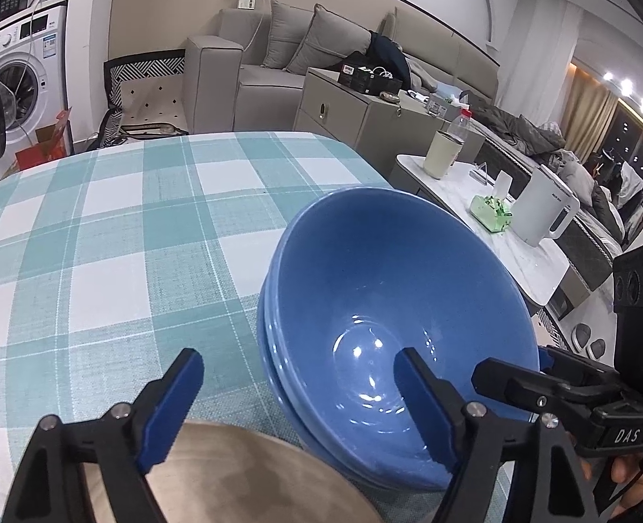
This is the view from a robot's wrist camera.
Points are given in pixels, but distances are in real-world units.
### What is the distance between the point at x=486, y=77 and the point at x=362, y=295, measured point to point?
about 351.3 cm

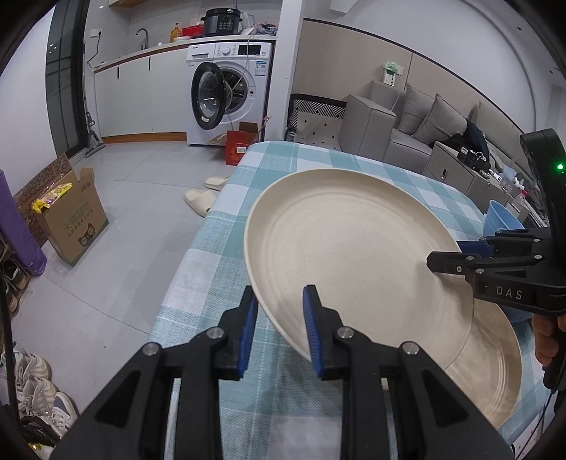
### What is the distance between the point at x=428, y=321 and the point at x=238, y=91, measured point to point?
about 160.1 cm

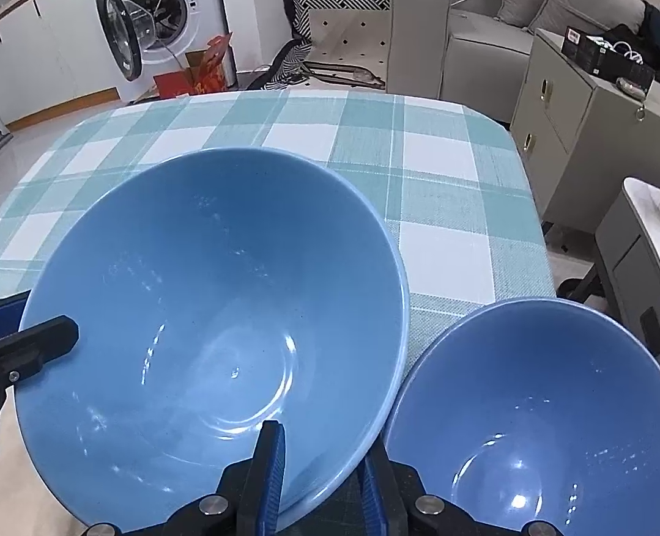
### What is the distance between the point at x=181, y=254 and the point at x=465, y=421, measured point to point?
about 17.0 cm

